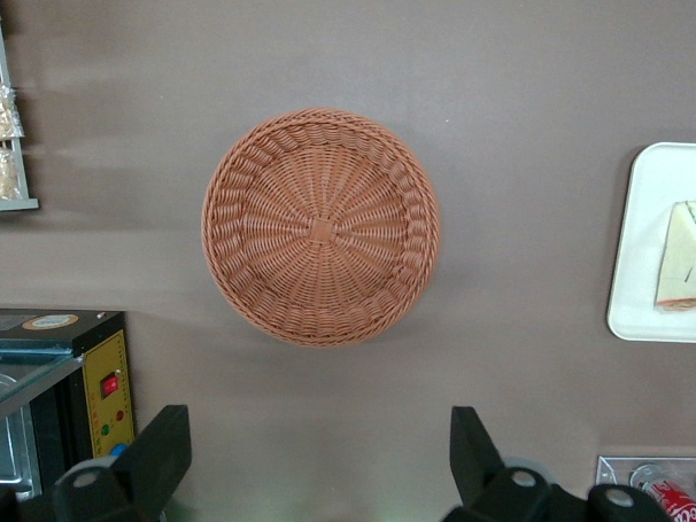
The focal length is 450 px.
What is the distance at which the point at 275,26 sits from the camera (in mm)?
558

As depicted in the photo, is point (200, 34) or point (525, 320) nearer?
point (200, 34)

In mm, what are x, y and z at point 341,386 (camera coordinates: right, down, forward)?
(-9, 182, 645)

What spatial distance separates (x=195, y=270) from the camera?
62.0 centimetres

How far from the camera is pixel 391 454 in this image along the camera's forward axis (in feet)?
2.176

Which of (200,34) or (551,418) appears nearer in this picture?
(200,34)

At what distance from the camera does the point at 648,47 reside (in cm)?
54.4

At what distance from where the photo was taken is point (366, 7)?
0.549 metres

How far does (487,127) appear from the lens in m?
0.569

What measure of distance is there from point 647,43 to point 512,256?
304mm

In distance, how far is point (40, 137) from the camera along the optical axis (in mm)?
594

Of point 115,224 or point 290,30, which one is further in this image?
point 115,224

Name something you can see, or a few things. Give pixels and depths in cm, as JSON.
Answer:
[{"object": "tray", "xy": [646, 232], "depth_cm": 58.3}, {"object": "basket", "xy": [319, 227], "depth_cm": 58.8}, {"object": "sandwich", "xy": [689, 257], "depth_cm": 54.1}]

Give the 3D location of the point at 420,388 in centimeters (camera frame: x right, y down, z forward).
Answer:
(10.6, 18.5, 64.1)

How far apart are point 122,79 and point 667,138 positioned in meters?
0.702

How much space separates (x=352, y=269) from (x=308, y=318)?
88mm

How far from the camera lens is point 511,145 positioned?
572 millimetres

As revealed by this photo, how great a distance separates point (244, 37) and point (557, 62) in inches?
15.41
